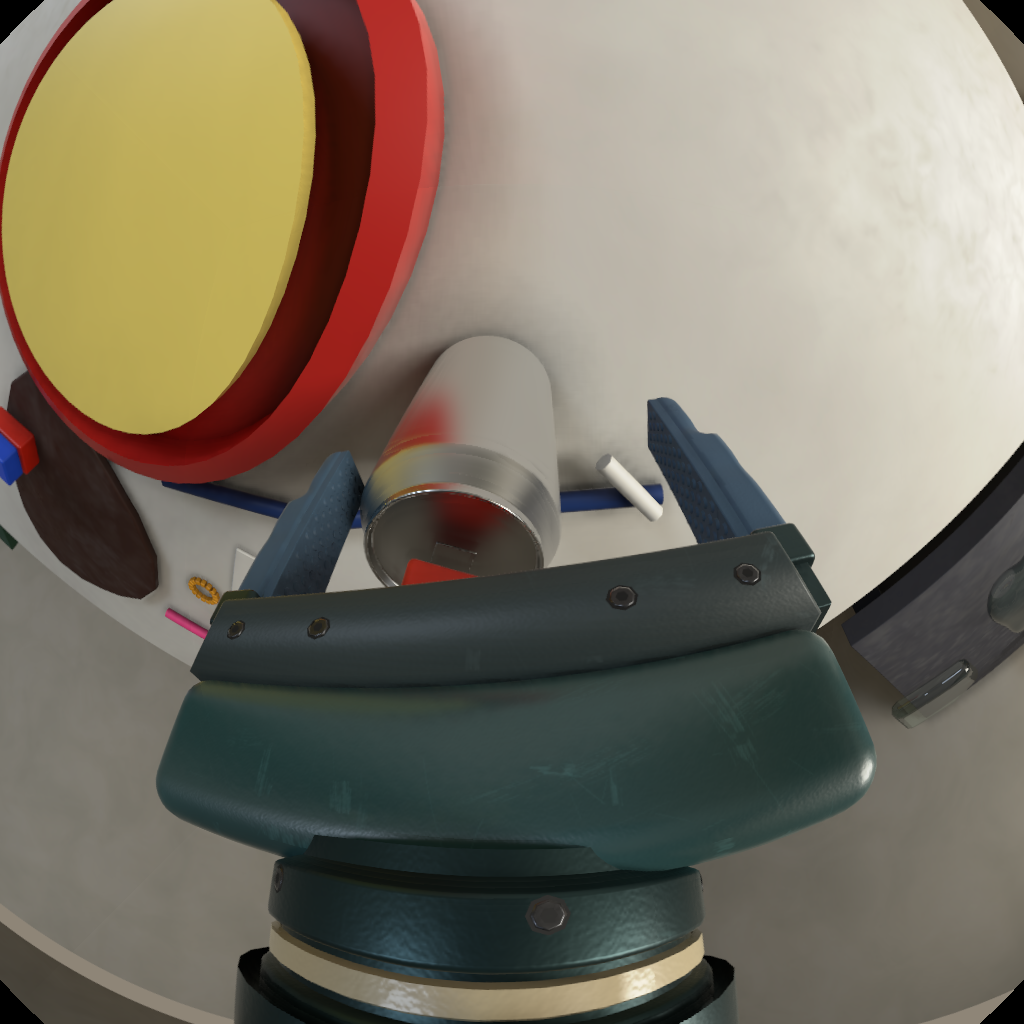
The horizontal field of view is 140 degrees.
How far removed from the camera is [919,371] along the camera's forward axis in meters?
0.207

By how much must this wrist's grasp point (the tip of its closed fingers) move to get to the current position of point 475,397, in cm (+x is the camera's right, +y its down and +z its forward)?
(-0.8, -1.9, 0.5)

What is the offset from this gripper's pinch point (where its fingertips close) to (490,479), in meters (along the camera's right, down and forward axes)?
(-0.001, 0.014, -0.024)

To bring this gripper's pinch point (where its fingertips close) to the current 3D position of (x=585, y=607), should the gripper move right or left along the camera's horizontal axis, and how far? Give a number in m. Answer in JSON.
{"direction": "right", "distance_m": 0.016}

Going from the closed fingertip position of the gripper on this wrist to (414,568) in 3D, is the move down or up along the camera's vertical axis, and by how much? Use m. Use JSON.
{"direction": "down", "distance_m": 0.040}

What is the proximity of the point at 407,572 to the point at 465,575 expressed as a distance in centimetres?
1.7

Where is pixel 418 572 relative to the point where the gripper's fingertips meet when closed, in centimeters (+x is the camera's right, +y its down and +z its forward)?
(-2.1, 4.1, -3.5)

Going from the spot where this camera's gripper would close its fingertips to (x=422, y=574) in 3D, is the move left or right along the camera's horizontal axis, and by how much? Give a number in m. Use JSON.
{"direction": "left", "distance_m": 0.020}

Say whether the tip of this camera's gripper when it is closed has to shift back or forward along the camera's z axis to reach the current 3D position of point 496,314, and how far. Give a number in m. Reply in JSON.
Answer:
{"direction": "forward", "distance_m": 0.074}

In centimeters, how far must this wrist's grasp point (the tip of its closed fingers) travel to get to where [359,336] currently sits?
10.9

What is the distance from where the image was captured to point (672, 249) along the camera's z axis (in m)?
0.191

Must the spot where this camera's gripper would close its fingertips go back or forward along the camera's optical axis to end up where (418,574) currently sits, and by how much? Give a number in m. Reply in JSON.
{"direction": "back", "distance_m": 0.036}

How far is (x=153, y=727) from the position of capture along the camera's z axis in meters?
1.355

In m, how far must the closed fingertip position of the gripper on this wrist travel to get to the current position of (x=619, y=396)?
0.137

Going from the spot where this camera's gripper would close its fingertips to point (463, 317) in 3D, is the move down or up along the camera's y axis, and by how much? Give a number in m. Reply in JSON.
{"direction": "up", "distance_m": 0.090}

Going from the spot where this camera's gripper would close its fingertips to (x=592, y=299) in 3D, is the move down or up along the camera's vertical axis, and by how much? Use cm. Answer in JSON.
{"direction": "up", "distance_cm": 9.8}

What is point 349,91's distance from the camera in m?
0.127

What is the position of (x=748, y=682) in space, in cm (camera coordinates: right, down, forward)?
(3.0, 2.1, 4.4)
